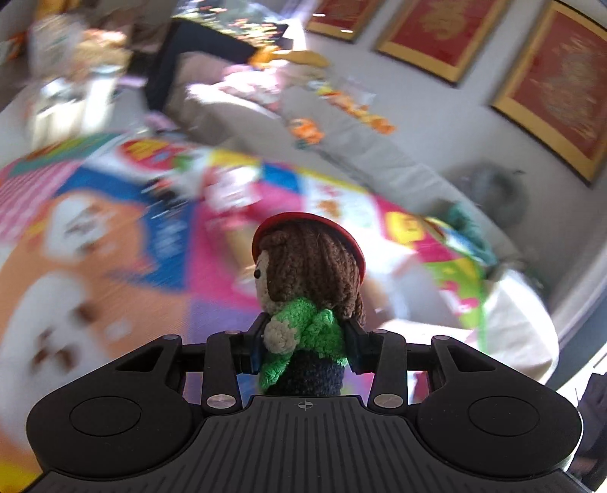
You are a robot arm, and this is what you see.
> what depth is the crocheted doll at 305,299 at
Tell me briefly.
12.7 centimeters from the camera.
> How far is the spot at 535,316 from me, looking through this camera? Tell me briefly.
Around 49.8 centimeters.
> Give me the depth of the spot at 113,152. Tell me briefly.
Roughly 35.5 centimeters from the viewpoint.
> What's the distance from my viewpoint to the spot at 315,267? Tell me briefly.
Close to 13.3 centimeters.
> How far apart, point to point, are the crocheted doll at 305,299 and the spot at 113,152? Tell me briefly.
It's about 41.9 centimeters.
